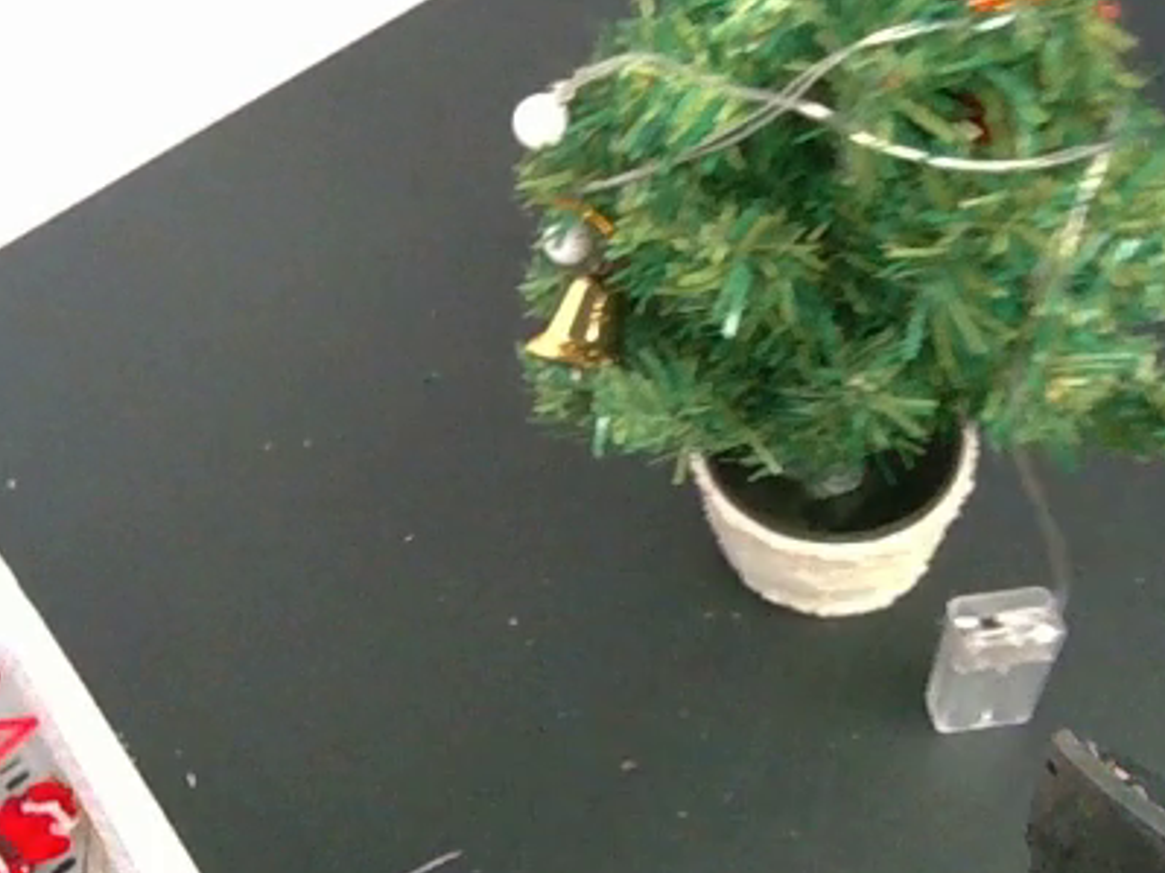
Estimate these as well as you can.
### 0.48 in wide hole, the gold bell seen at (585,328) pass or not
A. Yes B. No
B. No

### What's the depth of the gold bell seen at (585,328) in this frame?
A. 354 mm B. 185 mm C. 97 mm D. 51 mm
A. 354 mm

